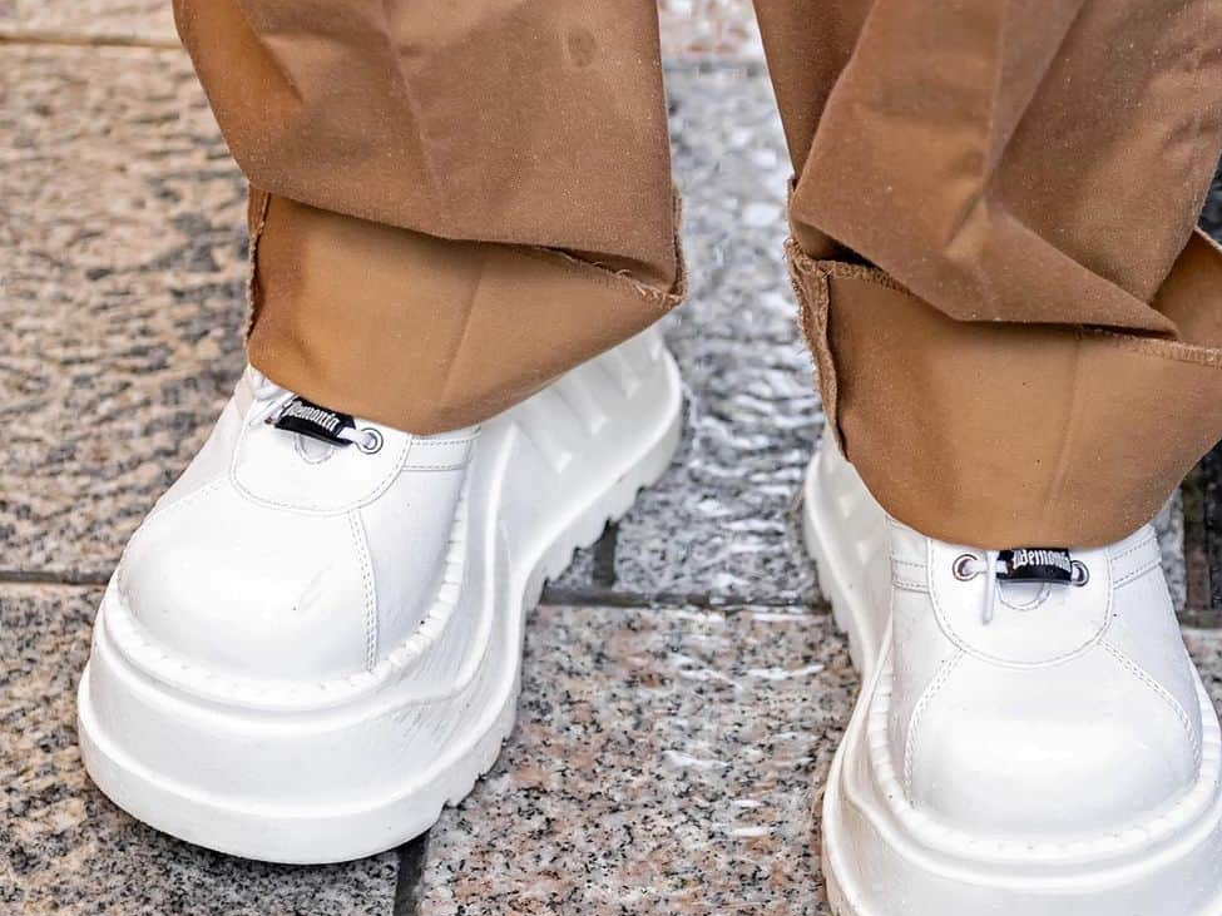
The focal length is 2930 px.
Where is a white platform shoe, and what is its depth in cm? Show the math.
Pixel: (349, 608)
Edges: (110, 796), (668, 360)
Span in the image = sqrt((668 - 110)**2 + (796 - 360)**2) = 708 px
True span ~ 23.2 cm
Distance from the camera = focal length * true span / span in the image = 2930 * 23.2 / 708 = 96.0 cm
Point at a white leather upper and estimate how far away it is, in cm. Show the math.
Pixel: (295, 545)
Edges: (125, 603), (464, 478)
Span in the image = sqrt((464 - 125)**2 + (603 - 478)**2) = 361 px
True span ~ 11.8 cm
Distance from the camera = focal length * true span / span in the image = 2930 * 11.8 / 361 = 95.8 cm
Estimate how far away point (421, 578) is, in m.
0.972
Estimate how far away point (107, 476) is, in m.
1.105
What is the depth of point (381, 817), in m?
0.952
